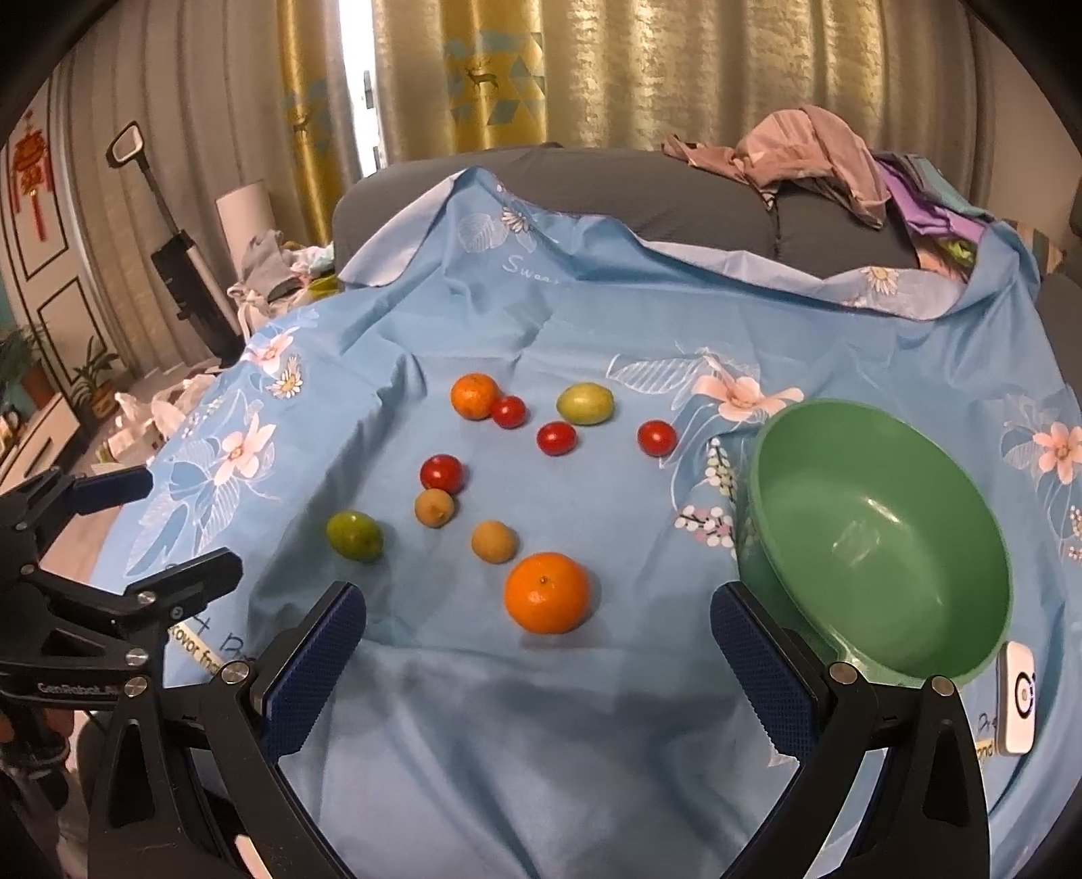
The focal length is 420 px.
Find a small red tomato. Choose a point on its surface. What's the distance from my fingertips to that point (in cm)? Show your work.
Where the fingertips would meet: pixel (542, 578), depth ≈ 12.9 cm
Small red tomato: pixel (441, 471), depth ≈ 28.6 cm
Forward = object depth - fingertip depth = 28.6 - 12.9 = 15.7 cm
Right of the fingertips ≈ -6.9 cm
Down from the fingertips ≈ -3.1 cm
Straight-line distance = √(forward² + right² + down²) = √(15.7² + (-6.9)² + (-3.1)²) = 17.4 cm
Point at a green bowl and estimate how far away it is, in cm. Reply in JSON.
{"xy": [869, 548], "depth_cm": 22.9}
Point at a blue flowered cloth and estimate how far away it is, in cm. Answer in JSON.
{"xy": [467, 746], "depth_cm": 16.4}
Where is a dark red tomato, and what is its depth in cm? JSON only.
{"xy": [659, 437], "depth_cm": 30.1}
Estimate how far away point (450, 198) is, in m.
0.54
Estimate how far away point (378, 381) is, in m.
0.36
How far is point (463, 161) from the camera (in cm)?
55.4
